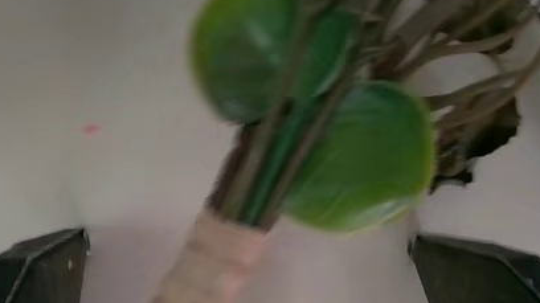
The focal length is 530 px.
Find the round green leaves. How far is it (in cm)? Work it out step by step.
Pixel: (358, 156)
Edges: (330, 231), (413, 98)
Apparent size = √((413 − 330)² + (231 − 98)²) = 157 px
Real size ≈ 2.5 cm
Distance from the camera = focal length × real size / apparent size = 530 × 2.5 / 157 = 8.4 cm
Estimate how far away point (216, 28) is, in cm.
8.1
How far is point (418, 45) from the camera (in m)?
0.094
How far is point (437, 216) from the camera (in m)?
0.104
